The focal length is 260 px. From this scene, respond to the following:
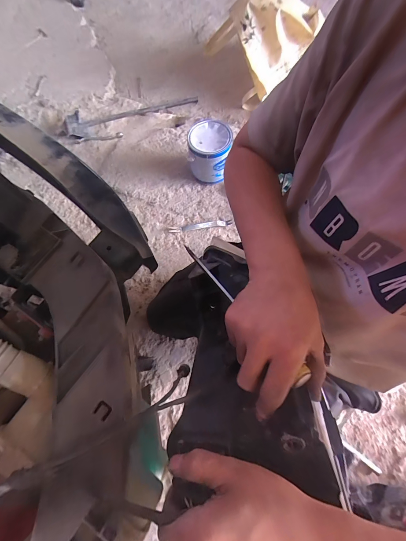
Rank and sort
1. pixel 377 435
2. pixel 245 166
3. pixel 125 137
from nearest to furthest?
pixel 245 166 < pixel 377 435 < pixel 125 137

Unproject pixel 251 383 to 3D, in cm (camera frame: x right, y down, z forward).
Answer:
(4.4, 10.3, 23.5)

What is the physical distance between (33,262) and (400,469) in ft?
3.355

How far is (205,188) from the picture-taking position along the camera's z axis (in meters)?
1.000

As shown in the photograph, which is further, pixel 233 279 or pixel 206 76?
pixel 206 76

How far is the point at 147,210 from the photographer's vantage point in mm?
970

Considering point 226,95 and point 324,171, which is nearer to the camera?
point 324,171

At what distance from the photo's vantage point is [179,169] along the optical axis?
103.3cm

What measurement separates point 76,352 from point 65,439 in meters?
0.081

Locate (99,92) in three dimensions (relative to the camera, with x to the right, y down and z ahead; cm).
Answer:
(-45.5, -78.7, 113.4)

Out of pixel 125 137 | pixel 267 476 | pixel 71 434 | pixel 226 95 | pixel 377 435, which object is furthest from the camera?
pixel 226 95

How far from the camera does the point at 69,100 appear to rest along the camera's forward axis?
114.0cm

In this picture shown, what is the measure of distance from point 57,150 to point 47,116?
84.6cm

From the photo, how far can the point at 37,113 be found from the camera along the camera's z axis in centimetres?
111.2

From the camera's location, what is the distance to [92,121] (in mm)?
1099

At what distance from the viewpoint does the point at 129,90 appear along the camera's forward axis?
122.0 cm

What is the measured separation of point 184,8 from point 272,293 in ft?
5.314

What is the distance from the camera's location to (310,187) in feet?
0.987

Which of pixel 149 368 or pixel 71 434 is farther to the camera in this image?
pixel 149 368

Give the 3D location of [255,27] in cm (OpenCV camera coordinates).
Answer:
(20.8, -96.0, 101.6)

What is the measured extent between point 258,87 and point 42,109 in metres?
0.942

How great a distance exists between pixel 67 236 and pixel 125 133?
3.104 feet

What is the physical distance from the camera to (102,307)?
12.04 inches
